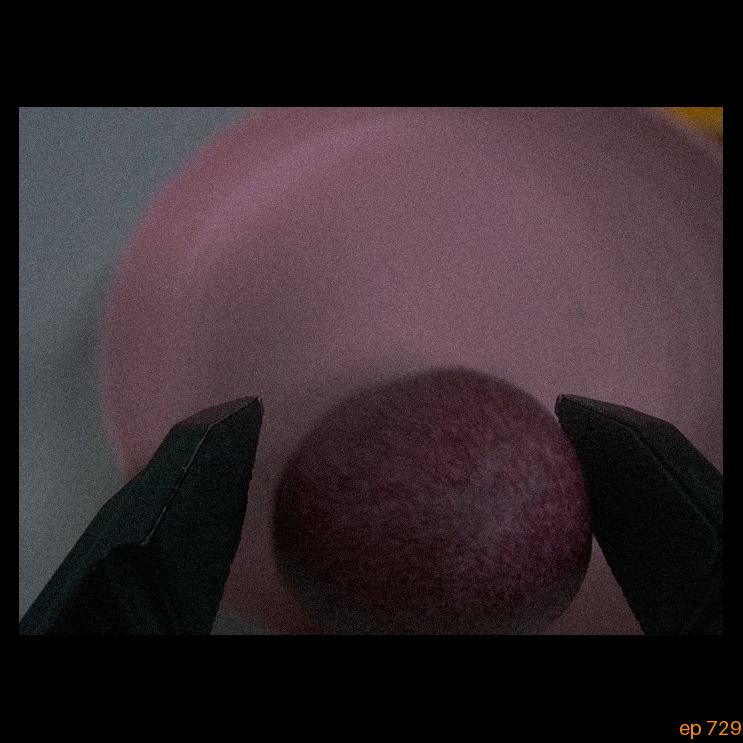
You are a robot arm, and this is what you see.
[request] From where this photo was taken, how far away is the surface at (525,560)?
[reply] About 0.065 m.
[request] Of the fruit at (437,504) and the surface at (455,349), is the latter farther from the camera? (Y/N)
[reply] Y.
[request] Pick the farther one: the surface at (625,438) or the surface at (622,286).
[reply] The surface at (622,286).
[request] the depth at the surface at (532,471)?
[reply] About 0.071 m.
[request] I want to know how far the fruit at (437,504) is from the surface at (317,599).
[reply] About 0.025 m.
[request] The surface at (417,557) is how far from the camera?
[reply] About 0.065 m.
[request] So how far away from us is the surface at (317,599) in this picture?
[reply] About 0.070 m.
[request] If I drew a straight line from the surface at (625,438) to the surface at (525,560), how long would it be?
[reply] About 0.029 m.
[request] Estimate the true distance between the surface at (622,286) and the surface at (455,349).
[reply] About 0.055 m.
